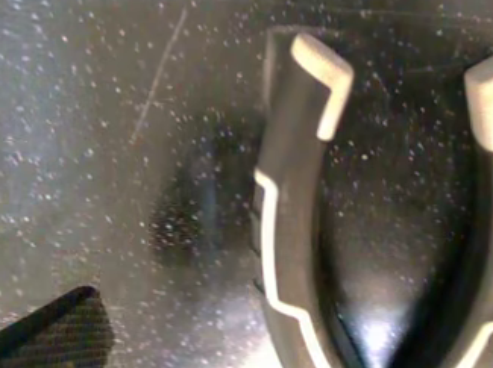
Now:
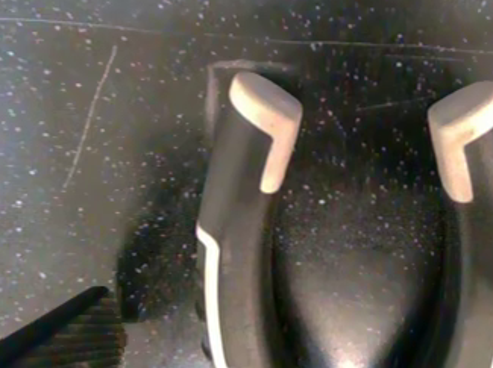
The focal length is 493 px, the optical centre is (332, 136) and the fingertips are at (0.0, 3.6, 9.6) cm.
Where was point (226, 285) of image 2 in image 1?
[282, 223]
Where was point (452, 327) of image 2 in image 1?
[482, 269]
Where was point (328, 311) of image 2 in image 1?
[365, 259]
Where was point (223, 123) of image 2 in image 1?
[285, 76]
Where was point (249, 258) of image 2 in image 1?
[304, 200]
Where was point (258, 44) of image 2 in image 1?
[314, 11]
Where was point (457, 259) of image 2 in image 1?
[488, 208]
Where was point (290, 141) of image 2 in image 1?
[345, 94]
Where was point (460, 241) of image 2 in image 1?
[492, 190]
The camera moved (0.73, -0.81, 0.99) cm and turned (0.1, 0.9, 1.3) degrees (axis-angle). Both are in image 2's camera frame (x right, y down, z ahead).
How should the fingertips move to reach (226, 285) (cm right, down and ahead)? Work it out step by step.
In image 1: (282, 223)
Lens distortion: small
With the camera's turn undone = (282, 223) rotated by (-0.1, -0.9, -1.3) degrees = (276, 225)
Shift in y = 225 - 285 = -60 px
Pixels from centre = 225 - 136 = 89 px
Depth = (focal length * move down - pixels from centre * move ahead) / shift = (493 * (-0.81) - 89 * 0.99) / (-60) = (-399.33 - 88.11) / (-60) = -487.44 / (-60) = 8.1 cm
Right of the camera = (x - centre x) * depth / focal length = (226 - 332) * 8.1 / 493 = -1.7 cm
Down from the camera = (y - centre y) * depth / focal length = (285 - 136) * 8.1 / 493 = 2.4 cm
From the fingertips = (right, down, depth) - fingertips = (-1.7, 2.4, 8.1) - (0.0, 3.6, 9.6) = (-1.7, -1.2, -1.5) cm
Between the fingers? maybe
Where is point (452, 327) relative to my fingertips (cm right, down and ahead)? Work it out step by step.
In image 1: (482, 269)
Lens distortion: small
With the camera's turn undone = (482, 269) rotated by (-0.1, -0.9, -1.3) degrees = (477, 266)
Shift in y = 266 - 327 = -61 px
Pixels from centre = 266 - 136 = 130 px
Depth = (focal length * move down - pixels from centre * move ahead) / shift = (493 * (-0.81) - 130 * 0.99) / (-61) = (-399.33 - 128.7) / (-61) = -528.03 / (-61) = 8.7 cm
Right of the camera = (x - centre x) * depth / focal length = (452 - 332) * 8.7 / 493 = 2.1 cm
Down from the camera = (y - centre y) * depth / focal length = (327 - 136) * 8.7 / 493 = 3.4 cm
From the fingertips = (right, down, depth) - fingertips = (2.1, 3.4, 8.7) - (0.0, 3.6, 9.6) = (2.1, -0.2, -0.9) cm
Between the fingers? maybe
